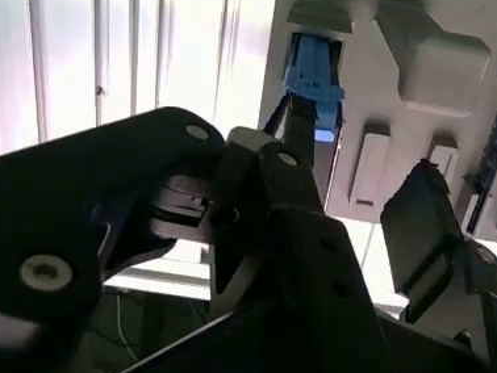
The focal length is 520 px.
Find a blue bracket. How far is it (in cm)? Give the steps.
Position in the image: (310, 78)
Endpoints: (284, 83), (343, 92)
Size in the image = √((343 - 284)² + (92 - 83)²) = 60 px
Real size ≈ 2.5 cm
Depth = focal length · real size / size in the image = 520 · 2.5 / 60 = 21.7 cm
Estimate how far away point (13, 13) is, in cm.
32.5
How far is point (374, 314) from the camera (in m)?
0.080
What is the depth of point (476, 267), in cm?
11.3
